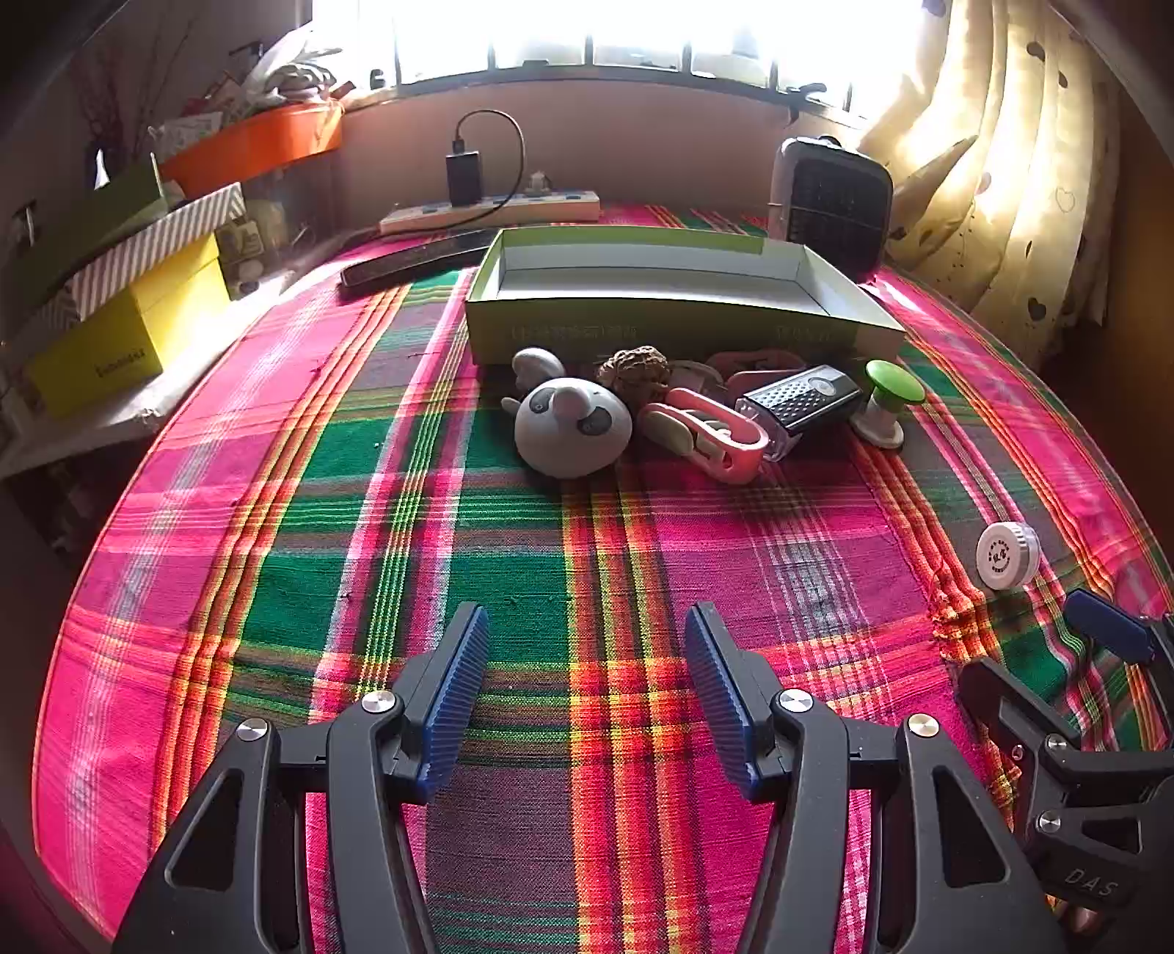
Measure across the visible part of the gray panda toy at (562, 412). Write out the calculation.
Real size: about 3.6 cm
Endpoints: (529, 465), (584, 379)
Size in pixels = sqrt((584 - 529)^2 + (465 - 379)^2) = 102 px
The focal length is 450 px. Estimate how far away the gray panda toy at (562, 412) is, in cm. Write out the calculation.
Depth = focal length * real size / size in pixels = 450 * 3.6 / 102 = 15.9 cm
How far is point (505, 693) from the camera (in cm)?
11.1
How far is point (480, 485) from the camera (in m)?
0.16
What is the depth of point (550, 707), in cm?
10.8
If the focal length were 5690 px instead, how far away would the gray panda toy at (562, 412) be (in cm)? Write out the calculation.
Depth = focal length * real size / size in pixels = 5690 * 3.6 / 102 = 200.8 cm
